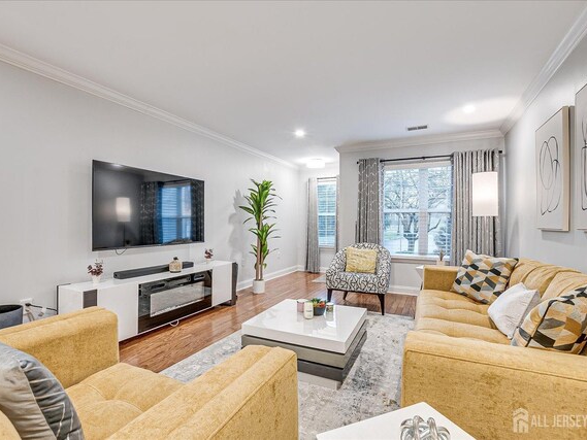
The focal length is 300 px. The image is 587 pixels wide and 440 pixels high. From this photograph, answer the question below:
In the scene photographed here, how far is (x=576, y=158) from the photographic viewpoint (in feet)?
6.93

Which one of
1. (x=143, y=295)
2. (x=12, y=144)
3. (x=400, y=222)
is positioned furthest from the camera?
(x=400, y=222)

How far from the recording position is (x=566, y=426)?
40.8 inches

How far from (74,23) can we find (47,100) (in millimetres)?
964

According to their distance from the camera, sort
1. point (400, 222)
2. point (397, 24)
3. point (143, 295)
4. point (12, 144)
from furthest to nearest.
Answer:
point (400, 222), point (143, 295), point (12, 144), point (397, 24)

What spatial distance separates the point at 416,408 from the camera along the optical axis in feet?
3.41

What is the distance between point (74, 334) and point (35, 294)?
163 centimetres

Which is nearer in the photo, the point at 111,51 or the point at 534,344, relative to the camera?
the point at 534,344

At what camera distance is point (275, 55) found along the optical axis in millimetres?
2423

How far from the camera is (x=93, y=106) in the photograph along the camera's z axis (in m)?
2.99

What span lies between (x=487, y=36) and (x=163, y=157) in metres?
3.47

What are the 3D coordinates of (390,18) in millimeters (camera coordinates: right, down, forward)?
(647, -1350, 1987)

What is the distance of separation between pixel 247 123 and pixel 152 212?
5.59ft

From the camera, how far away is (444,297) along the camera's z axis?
9.12ft

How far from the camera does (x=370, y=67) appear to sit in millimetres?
2615

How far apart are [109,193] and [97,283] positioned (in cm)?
89

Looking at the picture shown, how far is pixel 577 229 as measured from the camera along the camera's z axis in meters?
2.09

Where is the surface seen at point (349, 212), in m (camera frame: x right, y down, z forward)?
(0.99, -0.13, 5.31)

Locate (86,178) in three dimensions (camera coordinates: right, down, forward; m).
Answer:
(-2.04, -0.41, 2.91)

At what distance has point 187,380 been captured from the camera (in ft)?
7.12

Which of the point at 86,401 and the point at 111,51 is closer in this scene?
the point at 86,401

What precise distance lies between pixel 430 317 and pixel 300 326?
978mm
